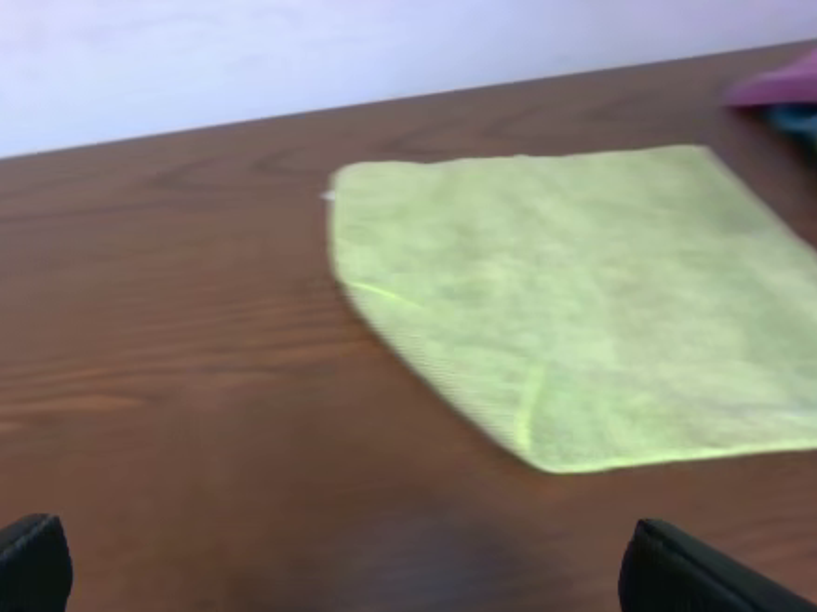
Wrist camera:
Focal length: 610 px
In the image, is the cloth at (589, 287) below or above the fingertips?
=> above
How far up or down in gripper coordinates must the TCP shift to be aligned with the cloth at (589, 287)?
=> down by 0.063 meters
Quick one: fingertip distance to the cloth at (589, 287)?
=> approx. 0.317 meters
